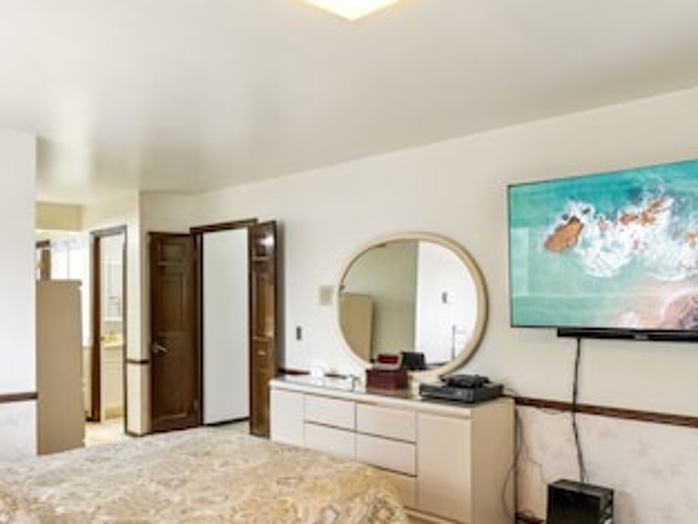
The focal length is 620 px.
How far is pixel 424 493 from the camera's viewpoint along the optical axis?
370 centimetres

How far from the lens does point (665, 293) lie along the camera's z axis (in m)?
3.18

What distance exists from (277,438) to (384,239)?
1.69 m

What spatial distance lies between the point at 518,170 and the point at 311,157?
153 centimetres

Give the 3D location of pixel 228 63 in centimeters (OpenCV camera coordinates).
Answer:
(-55, -88, 280)

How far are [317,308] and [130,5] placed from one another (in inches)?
123

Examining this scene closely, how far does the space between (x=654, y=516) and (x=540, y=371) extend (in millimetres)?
947

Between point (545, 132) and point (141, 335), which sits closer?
point (545, 132)

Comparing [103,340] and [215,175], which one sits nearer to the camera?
[215,175]

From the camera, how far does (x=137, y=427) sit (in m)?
5.90

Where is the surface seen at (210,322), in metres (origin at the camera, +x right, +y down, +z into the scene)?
(-1.41, 0.62, 6.18)

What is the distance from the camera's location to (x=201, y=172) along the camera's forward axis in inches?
204

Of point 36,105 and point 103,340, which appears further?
point 103,340

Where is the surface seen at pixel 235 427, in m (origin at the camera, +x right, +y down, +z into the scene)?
(-1.19, 1.72, 6.27)

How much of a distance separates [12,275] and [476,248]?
9.58ft

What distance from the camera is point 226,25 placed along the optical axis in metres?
2.42

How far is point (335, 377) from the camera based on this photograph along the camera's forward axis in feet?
15.3

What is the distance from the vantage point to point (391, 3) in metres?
2.25

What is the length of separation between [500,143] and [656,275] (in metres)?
1.27

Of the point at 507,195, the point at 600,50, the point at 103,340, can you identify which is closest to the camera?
the point at 600,50

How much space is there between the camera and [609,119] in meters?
3.59

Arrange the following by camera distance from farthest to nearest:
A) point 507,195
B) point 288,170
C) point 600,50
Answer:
point 288,170 → point 507,195 → point 600,50

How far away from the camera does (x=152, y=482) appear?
2570 millimetres
